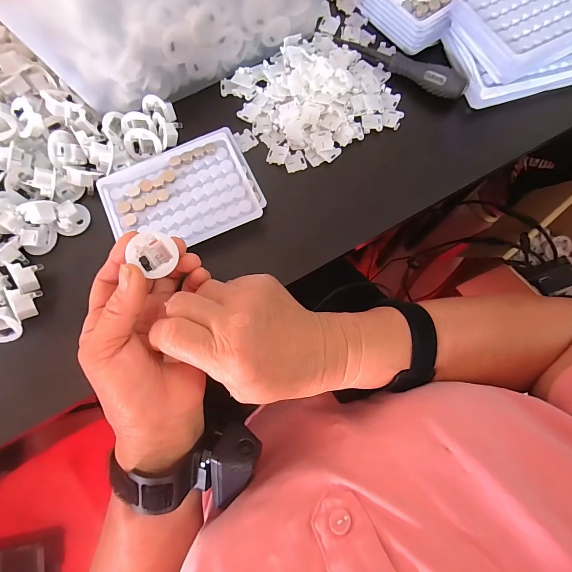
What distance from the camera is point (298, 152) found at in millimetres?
322

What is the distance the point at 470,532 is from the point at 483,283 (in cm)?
44.9

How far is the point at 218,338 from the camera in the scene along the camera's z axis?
0.19 m

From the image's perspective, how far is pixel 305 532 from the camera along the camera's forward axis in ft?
0.62

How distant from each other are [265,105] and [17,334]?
315 mm

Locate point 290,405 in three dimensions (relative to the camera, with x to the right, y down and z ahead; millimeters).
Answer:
(4, 110, 297)

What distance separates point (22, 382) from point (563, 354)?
17.47 inches

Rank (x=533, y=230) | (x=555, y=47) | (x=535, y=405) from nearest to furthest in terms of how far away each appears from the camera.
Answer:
1. (x=535, y=405)
2. (x=555, y=47)
3. (x=533, y=230)

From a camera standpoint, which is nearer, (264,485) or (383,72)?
(264,485)

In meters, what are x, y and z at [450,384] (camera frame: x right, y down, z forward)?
(0.127, 0.076, 0.249)

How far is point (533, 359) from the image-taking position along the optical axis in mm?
250

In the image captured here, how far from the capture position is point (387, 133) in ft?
1.07

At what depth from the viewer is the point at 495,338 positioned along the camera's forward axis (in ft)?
0.82

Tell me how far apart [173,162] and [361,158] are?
7.19 inches

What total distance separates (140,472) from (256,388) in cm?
10.5

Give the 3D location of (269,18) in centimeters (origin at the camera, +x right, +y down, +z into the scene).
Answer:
(-1.6, -26.1, 31.4)

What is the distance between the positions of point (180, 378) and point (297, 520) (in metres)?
0.12

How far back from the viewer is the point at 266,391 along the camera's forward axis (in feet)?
0.64

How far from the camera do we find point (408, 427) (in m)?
0.21

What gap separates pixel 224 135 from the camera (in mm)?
310

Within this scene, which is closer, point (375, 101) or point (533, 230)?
point (375, 101)

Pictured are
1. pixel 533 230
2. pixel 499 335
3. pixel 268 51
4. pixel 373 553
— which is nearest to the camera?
pixel 373 553
